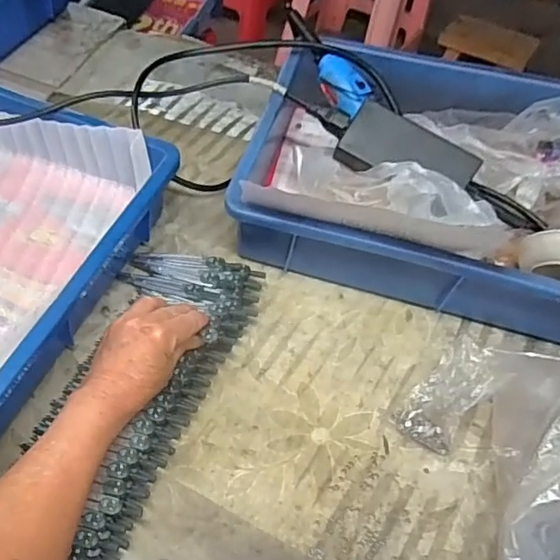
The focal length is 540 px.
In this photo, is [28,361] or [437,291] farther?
[437,291]

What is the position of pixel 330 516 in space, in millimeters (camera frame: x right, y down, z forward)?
(39, 190, 416)

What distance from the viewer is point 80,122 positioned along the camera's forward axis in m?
0.558

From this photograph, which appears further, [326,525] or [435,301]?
[435,301]

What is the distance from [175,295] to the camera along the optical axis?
51.4cm

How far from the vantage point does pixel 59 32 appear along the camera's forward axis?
0.781 m

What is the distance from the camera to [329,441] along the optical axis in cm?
46.2

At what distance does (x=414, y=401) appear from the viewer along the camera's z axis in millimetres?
482

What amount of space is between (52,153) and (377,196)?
34.2 centimetres

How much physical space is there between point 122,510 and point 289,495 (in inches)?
5.39

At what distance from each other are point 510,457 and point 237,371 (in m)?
0.230

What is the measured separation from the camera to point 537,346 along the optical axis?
572mm

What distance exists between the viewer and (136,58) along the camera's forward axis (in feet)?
2.502

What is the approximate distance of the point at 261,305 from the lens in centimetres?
54.5

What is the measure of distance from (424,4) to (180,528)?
1855 millimetres

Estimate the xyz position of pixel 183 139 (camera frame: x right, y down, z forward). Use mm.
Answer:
(-123, -160, 678)

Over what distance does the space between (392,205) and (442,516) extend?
0.923 ft

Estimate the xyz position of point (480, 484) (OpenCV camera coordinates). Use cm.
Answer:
(16.1, 17.3, 46.1)

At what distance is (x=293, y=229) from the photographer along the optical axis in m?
0.518

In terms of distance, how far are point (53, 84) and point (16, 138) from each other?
0.478 ft
